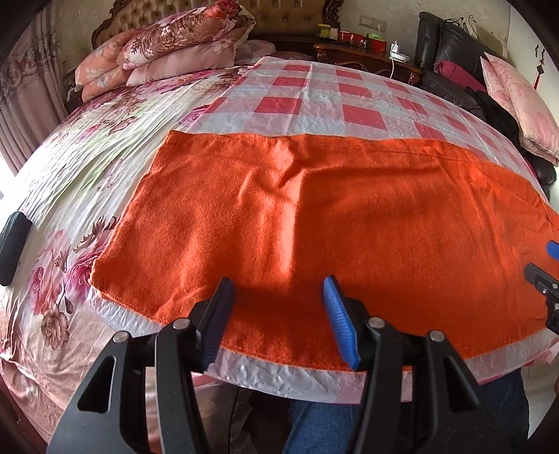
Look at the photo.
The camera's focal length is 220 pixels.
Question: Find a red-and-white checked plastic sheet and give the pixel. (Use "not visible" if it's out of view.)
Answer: (x=350, y=97)

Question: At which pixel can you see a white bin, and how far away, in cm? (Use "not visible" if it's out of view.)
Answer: not visible

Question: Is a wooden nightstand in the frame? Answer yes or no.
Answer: yes

